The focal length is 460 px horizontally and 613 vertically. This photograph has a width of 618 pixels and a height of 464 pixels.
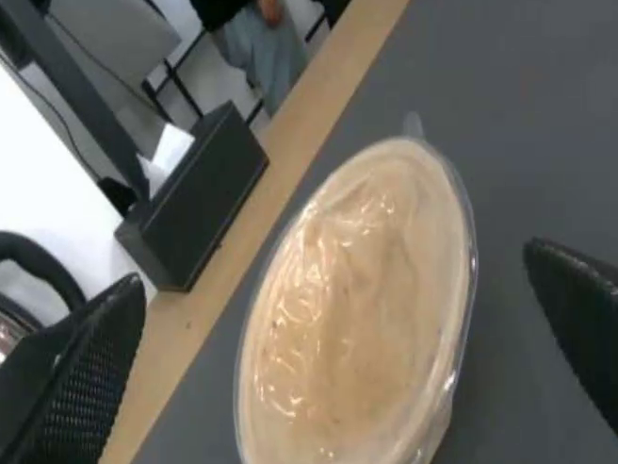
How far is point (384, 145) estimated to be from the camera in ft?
1.07

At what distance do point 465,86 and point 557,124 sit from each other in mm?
126

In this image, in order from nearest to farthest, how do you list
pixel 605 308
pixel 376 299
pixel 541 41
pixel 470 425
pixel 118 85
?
1. pixel 605 308
2. pixel 470 425
3. pixel 376 299
4. pixel 541 41
5. pixel 118 85

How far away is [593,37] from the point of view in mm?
353

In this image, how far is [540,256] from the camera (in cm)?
11.7

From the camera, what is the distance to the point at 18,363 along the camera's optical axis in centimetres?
8.7

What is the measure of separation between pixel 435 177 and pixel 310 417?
0.419ft

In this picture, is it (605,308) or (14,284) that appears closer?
(605,308)

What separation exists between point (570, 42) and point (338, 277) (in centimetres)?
23.8

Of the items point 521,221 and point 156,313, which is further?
point 156,313

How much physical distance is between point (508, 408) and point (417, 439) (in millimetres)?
71

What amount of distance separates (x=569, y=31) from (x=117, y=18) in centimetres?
156.4

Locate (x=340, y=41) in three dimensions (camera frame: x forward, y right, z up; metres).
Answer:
(0.843, 0.059, 0.263)

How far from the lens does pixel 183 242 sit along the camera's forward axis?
0.63 metres

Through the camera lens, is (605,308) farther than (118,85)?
No

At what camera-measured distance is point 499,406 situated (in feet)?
0.79

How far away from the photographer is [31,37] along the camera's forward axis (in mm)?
715

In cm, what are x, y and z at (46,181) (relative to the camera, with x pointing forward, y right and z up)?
(62.8, -37.1, 5.3)

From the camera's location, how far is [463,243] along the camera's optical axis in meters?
0.23

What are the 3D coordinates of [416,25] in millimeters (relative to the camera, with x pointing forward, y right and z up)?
(623, 148, 210)

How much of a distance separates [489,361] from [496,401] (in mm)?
20

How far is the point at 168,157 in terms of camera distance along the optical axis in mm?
674

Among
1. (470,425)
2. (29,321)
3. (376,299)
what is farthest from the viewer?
(29,321)
